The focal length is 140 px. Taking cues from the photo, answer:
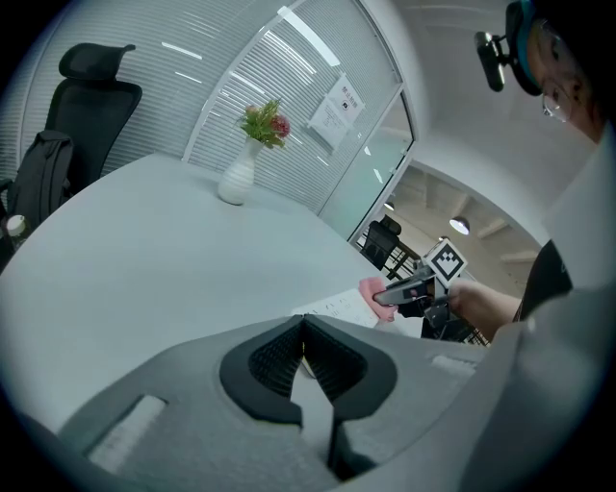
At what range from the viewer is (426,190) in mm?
3417

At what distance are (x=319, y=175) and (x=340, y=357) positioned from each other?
1.227 meters

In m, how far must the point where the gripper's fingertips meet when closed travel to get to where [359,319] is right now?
0.163

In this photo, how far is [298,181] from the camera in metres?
1.046

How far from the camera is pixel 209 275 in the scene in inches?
6.85

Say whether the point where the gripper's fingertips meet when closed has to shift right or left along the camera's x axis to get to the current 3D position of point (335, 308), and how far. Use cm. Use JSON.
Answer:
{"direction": "right", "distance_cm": 3.7}

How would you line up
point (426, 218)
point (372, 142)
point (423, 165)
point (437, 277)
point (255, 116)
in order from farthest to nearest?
1. point (426, 218)
2. point (423, 165)
3. point (372, 142)
4. point (255, 116)
5. point (437, 277)

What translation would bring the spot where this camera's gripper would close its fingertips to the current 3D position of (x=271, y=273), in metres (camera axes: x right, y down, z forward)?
(-0.071, 0.000, 0.144)

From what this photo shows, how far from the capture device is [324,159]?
3.441ft

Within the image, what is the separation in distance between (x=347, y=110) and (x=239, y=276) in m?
1.305

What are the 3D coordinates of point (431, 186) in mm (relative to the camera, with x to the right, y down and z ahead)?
(3572, -1634, 3243)

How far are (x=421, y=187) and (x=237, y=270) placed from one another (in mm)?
5108

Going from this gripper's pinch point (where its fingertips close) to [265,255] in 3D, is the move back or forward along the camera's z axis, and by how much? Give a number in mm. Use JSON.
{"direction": "forward", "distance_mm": 180}

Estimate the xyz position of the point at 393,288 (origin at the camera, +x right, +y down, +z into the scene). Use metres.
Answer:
(0.179, 0.094, 0.268)

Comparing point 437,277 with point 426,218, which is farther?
point 426,218

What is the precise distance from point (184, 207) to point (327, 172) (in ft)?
3.684

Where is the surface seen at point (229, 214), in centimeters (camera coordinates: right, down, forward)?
(-20.5, -7.7, 35.3)

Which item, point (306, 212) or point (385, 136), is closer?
point (306, 212)

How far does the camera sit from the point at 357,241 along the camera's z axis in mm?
2198

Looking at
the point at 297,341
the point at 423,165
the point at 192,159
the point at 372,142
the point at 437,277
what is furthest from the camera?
the point at 423,165

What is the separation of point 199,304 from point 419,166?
2.794m

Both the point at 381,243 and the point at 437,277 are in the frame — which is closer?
the point at 437,277

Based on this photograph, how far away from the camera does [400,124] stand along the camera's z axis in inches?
53.27

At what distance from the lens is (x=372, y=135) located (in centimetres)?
112.2

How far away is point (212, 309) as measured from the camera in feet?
0.454

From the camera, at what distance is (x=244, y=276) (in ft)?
0.695

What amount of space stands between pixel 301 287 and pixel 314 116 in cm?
105.8
